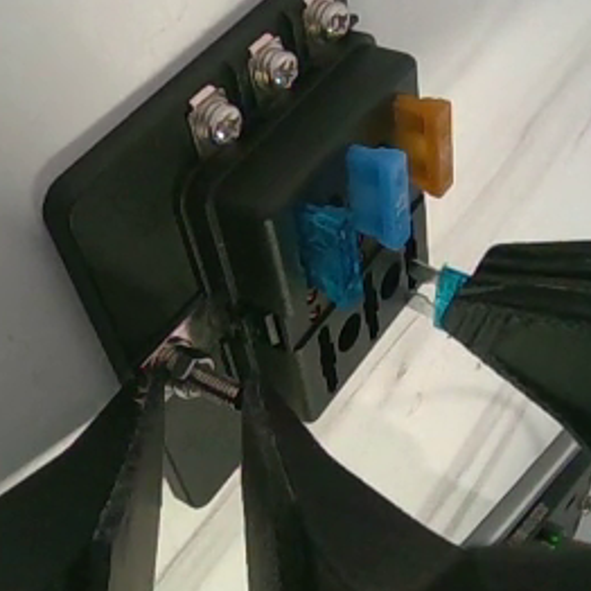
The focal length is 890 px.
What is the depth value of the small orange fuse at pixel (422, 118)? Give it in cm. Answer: 15.2 cm
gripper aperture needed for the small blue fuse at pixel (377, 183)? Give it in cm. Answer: 1.0 cm
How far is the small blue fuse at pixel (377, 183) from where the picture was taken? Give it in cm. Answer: 14.5 cm
